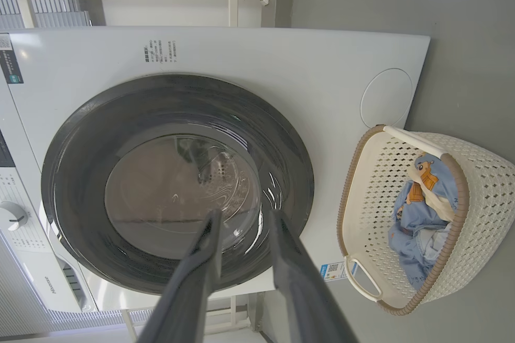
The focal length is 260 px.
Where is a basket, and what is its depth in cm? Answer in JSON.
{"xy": [489, 179], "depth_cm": 30.2}
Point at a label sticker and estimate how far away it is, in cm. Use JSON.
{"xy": [0, 37], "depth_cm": 32.5}
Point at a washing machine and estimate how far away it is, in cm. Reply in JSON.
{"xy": [130, 128], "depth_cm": 39.1}
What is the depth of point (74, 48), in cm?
34.5
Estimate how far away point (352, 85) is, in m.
0.44
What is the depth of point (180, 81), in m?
0.35
